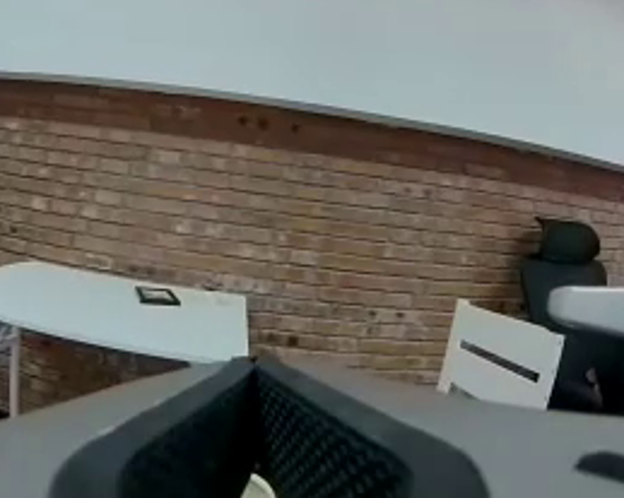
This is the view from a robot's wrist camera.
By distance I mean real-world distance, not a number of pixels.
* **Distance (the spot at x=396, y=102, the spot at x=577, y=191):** 102 centimetres.
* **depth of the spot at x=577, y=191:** 152 centimetres.
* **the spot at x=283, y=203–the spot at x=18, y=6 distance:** 129 centimetres.
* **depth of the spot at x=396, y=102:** 118 centimetres.
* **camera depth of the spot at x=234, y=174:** 123 centimetres.
